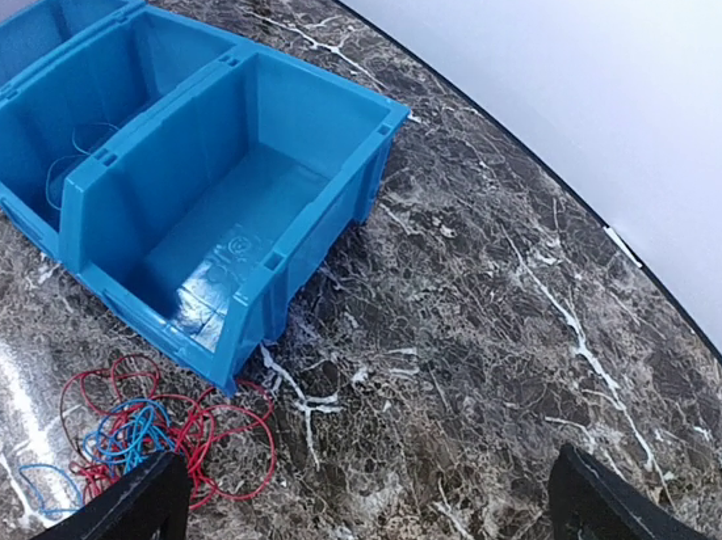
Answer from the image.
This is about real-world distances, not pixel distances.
A straight line from the spot at pixel (36, 517) to the spot at pixel (435, 5) would be 0.690 m long.
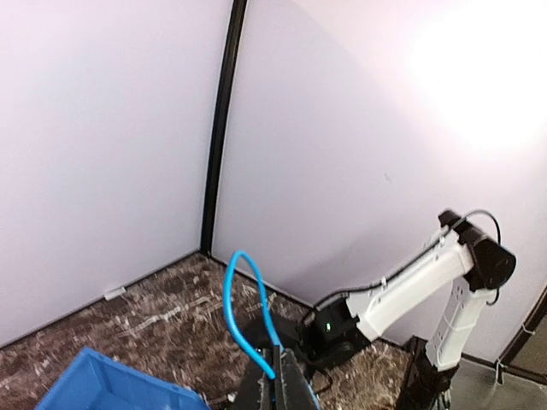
A straight line from the spot at pixel (408, 264) to the spot at pixel (159, 373) would be 0.493 m long.
